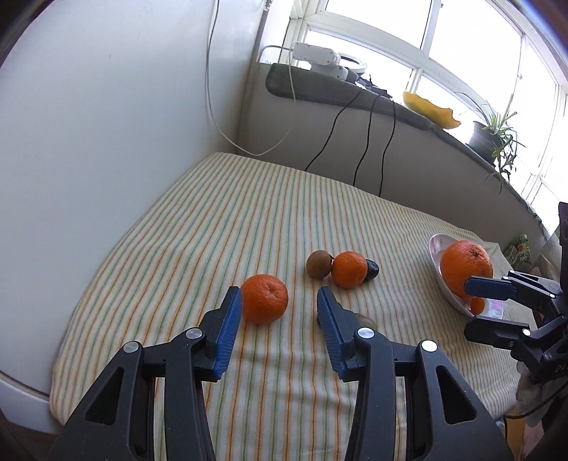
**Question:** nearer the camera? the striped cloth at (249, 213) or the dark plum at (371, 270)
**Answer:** the dark plum

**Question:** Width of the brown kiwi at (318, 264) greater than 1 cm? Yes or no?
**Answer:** yes

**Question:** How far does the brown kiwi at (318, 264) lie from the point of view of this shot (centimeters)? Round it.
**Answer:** about 21 cm

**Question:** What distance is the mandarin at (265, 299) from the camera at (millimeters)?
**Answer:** about 151 mm

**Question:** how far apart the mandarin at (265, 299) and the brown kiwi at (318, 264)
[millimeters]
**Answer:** about 74 mm

